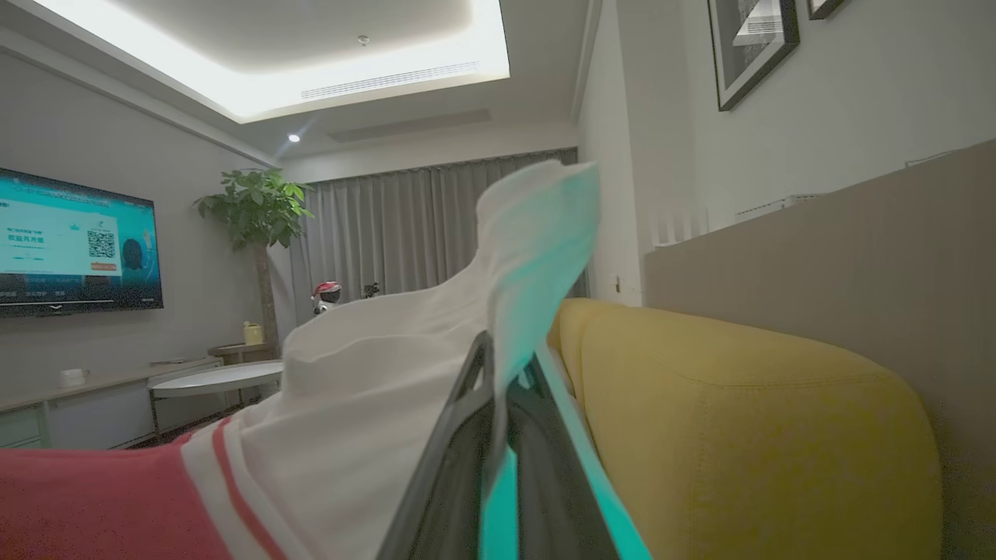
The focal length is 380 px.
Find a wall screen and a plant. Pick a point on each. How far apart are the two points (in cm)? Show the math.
Wall screen: pixel (74, 249), depth ≈ 199.4 cm
Plant: pixel (257, 211), depth ≈ 311.7 cm
Gap in the image plane ≈ 59.5 cm
Depth gap = 311.7 − 199.4 = 112.3 cm
Straight-line distance = √(gap in the image plane² + depth gap²) = √(59.5² + 112.3²) = 127.1 cm
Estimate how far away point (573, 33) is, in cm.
247.9
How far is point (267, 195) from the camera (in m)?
3.145
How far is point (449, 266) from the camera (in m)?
3.843
